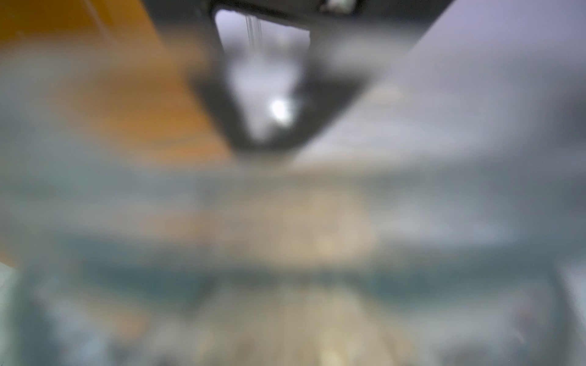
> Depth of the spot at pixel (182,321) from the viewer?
About 16 cm
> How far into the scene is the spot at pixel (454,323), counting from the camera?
About 15 cm
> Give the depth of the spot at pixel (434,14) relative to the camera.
About 5 cm
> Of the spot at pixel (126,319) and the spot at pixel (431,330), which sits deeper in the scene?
The spot at pixel (126,319)
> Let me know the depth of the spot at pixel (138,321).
About 16 cm
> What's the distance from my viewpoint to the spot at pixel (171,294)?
About 17 cm
